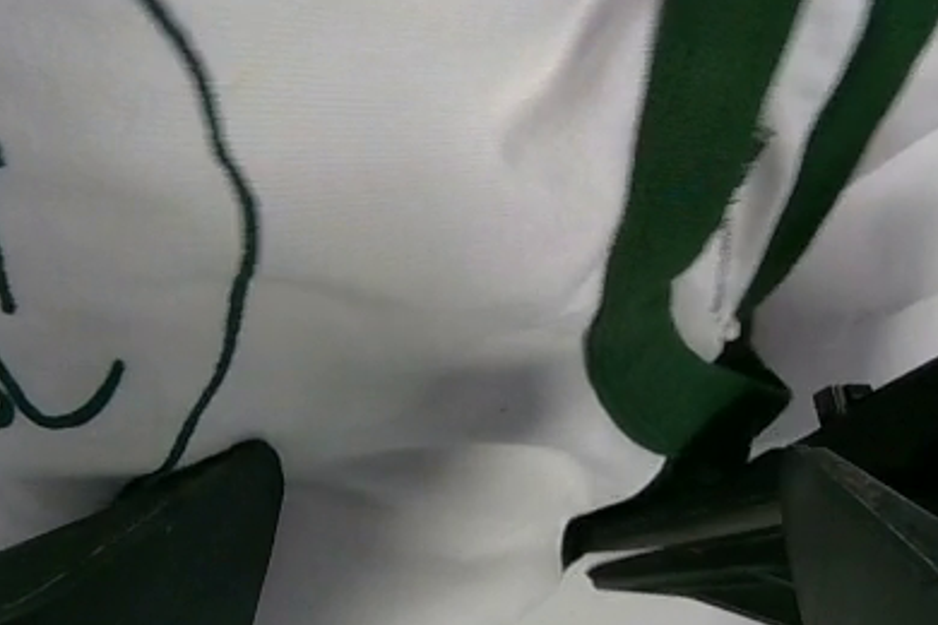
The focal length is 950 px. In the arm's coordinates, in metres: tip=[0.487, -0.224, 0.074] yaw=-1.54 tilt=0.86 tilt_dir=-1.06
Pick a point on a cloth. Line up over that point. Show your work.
Cloth: pixel (328, 123)
Where the gripper would land: (433, 410)
Offset right in the image ≈ -0.020 m
Offset up in the image ≈ 0.057 m
Image right, in the arm's axes = (cos(yaw), sin(yaw)) = (cos(-1.54), sin(-1.54)) = (0.031, -1.000)
Image up, in the arm's axes = (-sin(yaw), cos(yaw)) = (1.000, 0.031)
Move = offset right × image right + offset up × image up = -0.020 × (0.031, -1.000) + 0.057 × (1.000, 0.031) = (0.056, 0.022) m
Target = tip + move = (0.487, -0.224) + (0.056, 0.022) = (0.543, -0.202) m
Distance to move = √(0.056² + 0.022²) = 0.060 m
Already lined up (within 0.02 m)? 0.060 ≥ 0.02, so no
